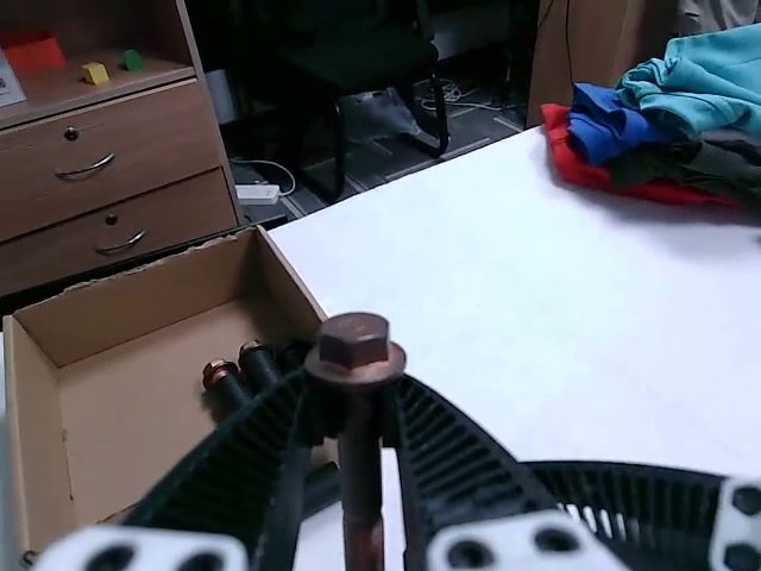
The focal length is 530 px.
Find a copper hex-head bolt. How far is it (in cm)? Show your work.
Pixel: (354, 353)
Opposite edges: (356, 313), (356, 386)
Apparent span = 386 − 313 = 73 px
Real span ≈ 1.7 cm
Distance = focal length × real span / apparent span = 530 × 1.7 / 73 = 12.3 cm
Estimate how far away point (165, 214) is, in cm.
119.0
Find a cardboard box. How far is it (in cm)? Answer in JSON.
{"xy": [107, 357], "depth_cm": 34.5}
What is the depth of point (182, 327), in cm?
36.0
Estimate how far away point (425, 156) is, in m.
2.032
